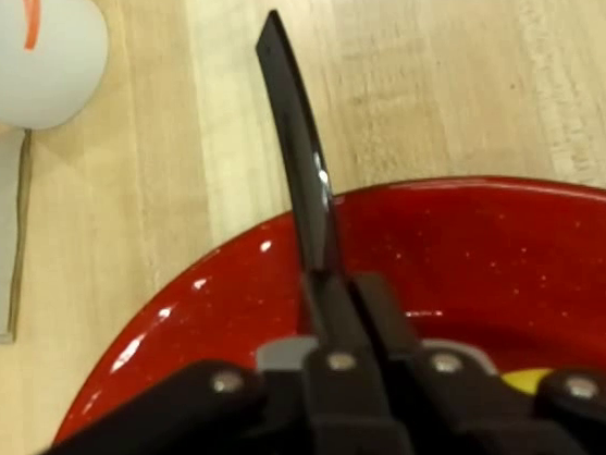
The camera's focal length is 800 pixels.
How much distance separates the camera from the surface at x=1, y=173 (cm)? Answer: The depth is 30.4 centimetres.
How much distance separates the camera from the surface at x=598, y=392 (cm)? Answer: The depth is 12.4 centimetres.
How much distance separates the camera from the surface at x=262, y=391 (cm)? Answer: The depth is 12.3 centimetres.
